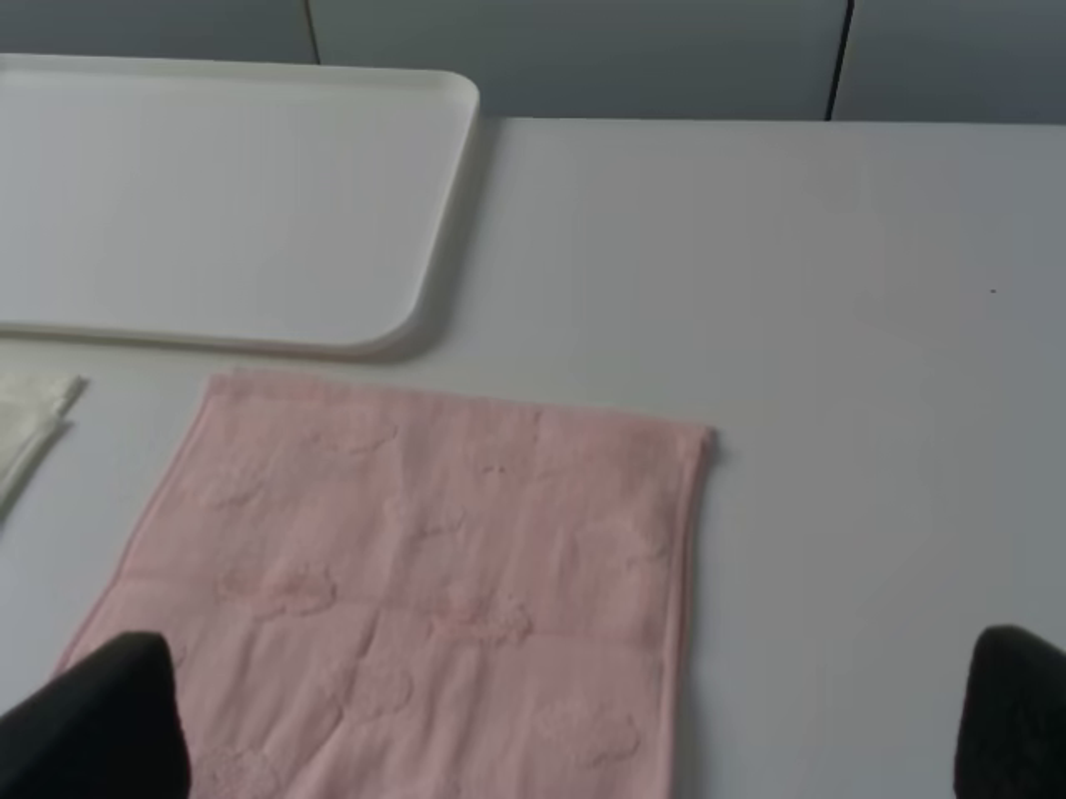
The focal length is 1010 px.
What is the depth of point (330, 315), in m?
0.53
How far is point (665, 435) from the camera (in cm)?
46.6
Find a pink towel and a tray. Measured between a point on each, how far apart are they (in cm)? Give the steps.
Pink towel: pixel (432, 583), depth ≈ 41.8 cm
Tray: pixel (219, 198), depth ≈ 59.2 cm
Gap across the image ≈ 23.9 cm
Depth gap = 59.2 − 41.8 = 17.4 cm
Straight-line distance = √(gap across the image² + depth gap²) = √(23.9² + 17.4²) = 29.6 cm
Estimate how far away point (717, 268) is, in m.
0.54
